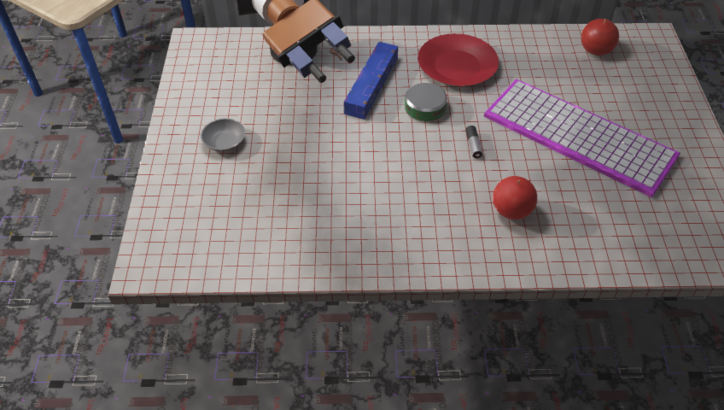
Q: From where this photo was taken, how far away is the plate located at (458, 59) in m? Digits only.
A: 1.58
Q: Please compare pixel (94, 219) and the box located at (370, 80) and say which is nearer to the camera.
A: box located at (370, 80)
Q: Straight-line distance, the can located at (425, 102) to the box located at (370, 80) in m? Digits only.
A: 0.13
Q: The can located at (425, 102) — depth in m? Digits only.
A: 1.45
Q: I need the actual distance from the keyboard located at (584, 137) to the plate located at (458, 59), not the on-screen one. [m] Digits only.
A: 0.34
